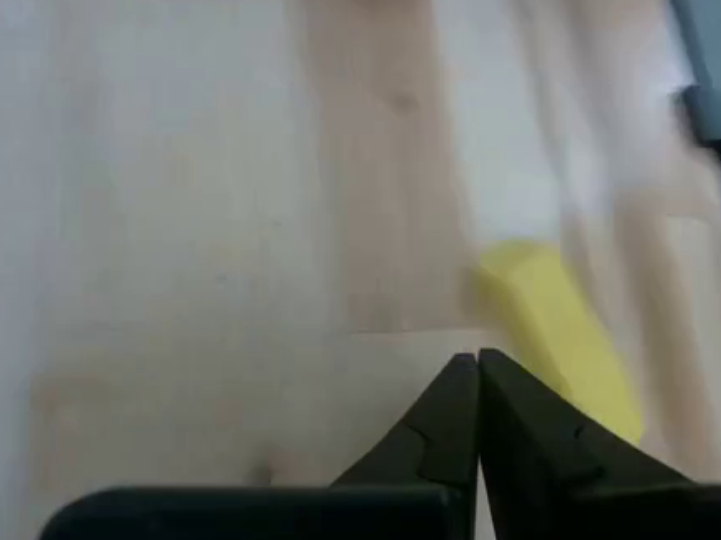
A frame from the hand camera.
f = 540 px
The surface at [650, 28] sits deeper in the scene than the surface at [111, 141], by 10 cm.
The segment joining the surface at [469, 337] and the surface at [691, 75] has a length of 17 cm.
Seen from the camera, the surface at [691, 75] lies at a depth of 21 cm.
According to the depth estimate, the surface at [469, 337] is 12 cm from the camera.
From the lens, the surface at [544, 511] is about 6 cm away.
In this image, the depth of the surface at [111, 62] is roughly 10 cm.
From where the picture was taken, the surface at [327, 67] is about 12 cm away.
